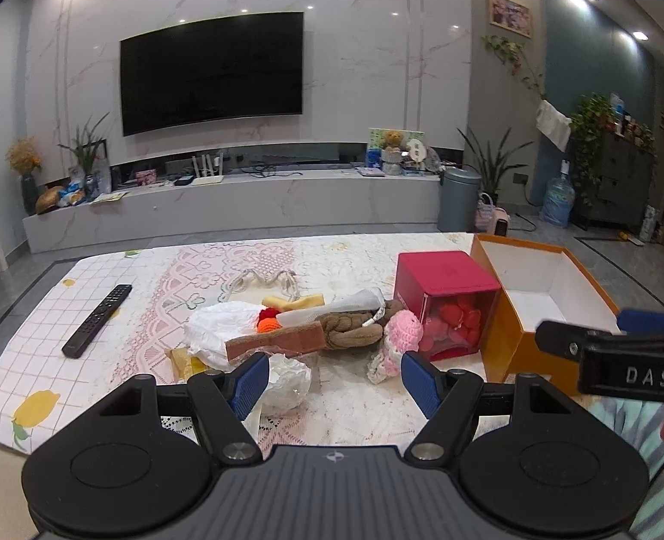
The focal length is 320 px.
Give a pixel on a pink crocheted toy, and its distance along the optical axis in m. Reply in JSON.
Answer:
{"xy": [400, 338], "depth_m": 0.329}

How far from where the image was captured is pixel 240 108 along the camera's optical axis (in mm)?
1628

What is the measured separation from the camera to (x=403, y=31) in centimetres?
155.7

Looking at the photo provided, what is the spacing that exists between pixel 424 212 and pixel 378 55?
103.1 centimetres

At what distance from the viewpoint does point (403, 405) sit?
341 mm

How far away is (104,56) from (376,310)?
2.27 metres

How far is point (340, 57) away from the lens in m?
1.61

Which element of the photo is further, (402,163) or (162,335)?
(402,163)

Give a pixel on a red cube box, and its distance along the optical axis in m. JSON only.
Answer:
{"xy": [446, 295], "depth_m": 0.340}

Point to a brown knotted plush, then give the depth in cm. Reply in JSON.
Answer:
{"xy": [351, 332], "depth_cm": 36.6}

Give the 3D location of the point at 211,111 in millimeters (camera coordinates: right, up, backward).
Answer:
(-687, 916, -1605)

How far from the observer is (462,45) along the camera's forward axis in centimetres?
161.7

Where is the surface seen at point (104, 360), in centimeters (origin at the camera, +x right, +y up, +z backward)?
(-33.4, -12.8, -37.4)

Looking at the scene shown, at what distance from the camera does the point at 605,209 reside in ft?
6.59

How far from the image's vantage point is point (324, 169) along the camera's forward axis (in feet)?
6.28

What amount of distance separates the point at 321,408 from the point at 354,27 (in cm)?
199.5

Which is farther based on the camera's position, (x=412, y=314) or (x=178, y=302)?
(x=178, y=302)

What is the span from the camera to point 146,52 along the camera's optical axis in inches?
52.54

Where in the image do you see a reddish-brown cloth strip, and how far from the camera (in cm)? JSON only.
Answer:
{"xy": [282, 340], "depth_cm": 32.1}

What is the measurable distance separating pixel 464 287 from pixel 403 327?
0.09 meters

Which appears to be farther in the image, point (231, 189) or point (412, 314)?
point (231, 189)

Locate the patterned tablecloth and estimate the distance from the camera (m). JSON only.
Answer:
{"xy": [76, 372], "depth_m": 0.343}

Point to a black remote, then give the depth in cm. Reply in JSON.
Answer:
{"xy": [98, 320], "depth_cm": 43.8}
